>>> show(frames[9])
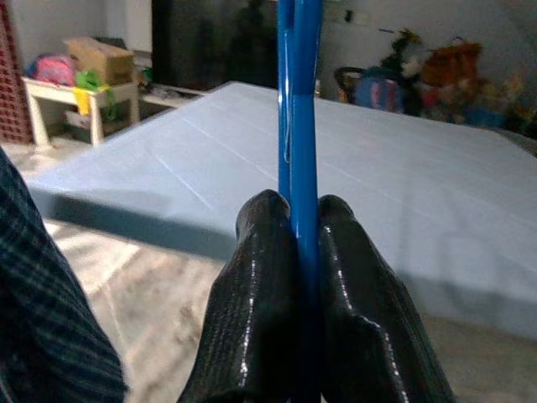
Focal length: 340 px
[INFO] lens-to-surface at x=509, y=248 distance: 33 cm
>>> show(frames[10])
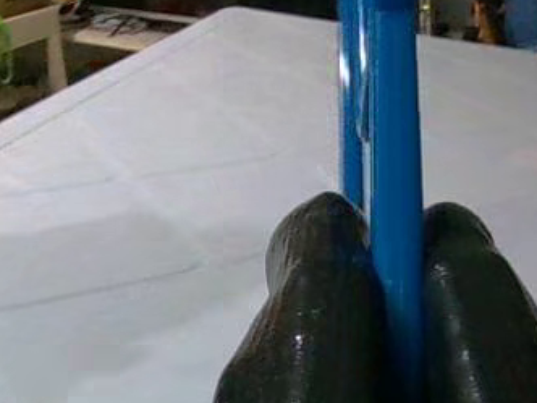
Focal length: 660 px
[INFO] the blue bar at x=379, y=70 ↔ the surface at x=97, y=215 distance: 26 cm
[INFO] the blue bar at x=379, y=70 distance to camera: 8 cm
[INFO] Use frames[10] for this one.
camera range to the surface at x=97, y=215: 33 cm
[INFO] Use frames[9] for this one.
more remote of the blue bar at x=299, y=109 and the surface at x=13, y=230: the surface at x=13, y=230
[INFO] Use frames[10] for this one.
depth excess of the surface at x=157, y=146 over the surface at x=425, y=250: 33 cm
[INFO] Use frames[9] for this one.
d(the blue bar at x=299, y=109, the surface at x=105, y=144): 39 cm
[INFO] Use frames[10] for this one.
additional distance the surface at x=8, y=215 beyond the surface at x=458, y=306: 26 cm
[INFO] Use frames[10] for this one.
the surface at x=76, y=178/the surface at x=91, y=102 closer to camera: the surface at x=76, y=178
